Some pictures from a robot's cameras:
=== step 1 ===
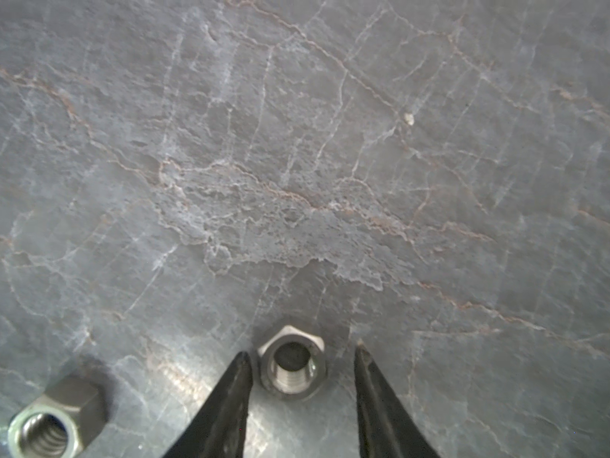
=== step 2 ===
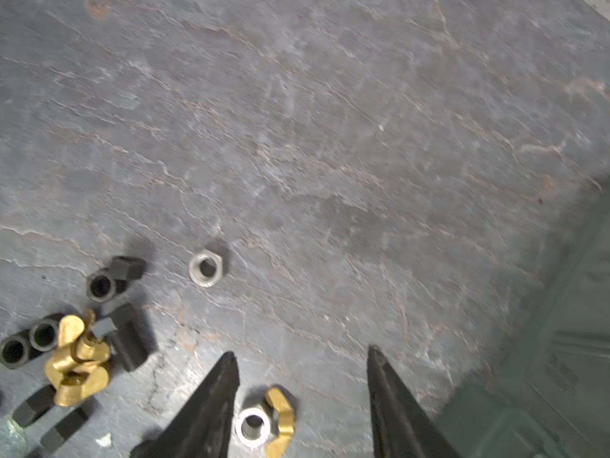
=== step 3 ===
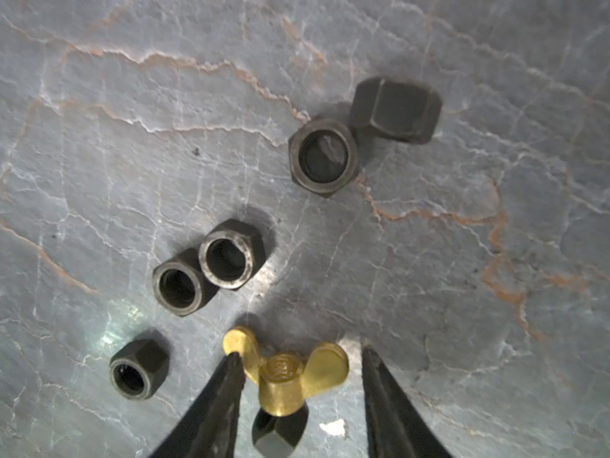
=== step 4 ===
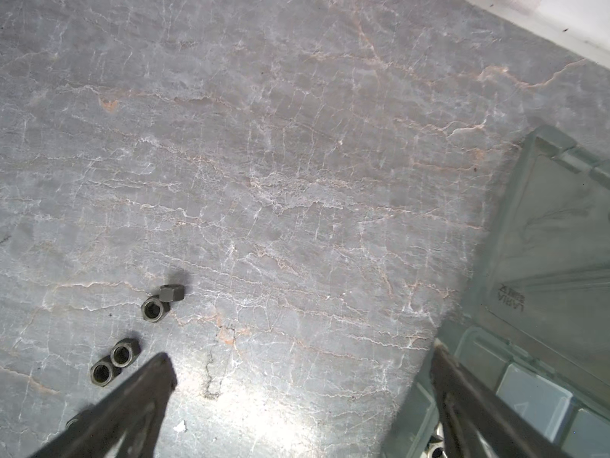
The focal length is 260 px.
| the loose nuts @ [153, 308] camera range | 24.6 cm |
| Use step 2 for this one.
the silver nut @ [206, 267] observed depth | 19.2 cm |
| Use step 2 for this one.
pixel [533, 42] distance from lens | 22.4 cm |
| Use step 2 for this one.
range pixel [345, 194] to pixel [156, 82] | 17.1 cm |
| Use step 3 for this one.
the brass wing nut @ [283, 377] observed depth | 9.4 cm |
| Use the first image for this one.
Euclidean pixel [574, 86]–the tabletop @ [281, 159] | 12.3 cm |
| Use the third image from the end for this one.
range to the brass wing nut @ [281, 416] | 18.4 cm |
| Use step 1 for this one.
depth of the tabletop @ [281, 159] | 10.0 cm |
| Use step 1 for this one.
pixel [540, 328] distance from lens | 10.9 cm |
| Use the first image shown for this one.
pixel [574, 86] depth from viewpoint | 10.8 cm |
